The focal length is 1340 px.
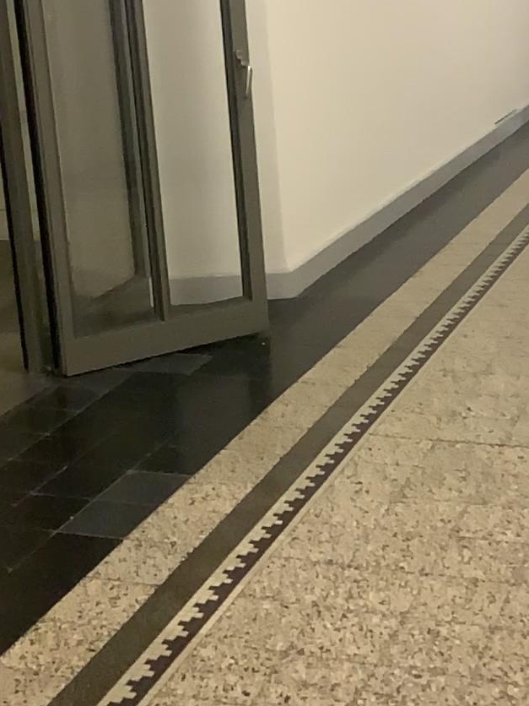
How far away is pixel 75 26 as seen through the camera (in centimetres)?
458

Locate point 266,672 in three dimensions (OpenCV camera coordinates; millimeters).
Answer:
(4, 653, 2839)

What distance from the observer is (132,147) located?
4723 millimetres

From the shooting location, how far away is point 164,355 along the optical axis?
4.91 meters

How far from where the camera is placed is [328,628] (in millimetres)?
2992

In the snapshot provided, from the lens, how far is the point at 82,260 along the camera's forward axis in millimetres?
4712

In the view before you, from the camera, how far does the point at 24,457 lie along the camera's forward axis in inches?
159

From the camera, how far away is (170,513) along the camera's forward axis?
3.61 m

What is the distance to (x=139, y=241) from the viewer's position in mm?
4817

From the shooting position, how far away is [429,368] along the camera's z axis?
4.56m
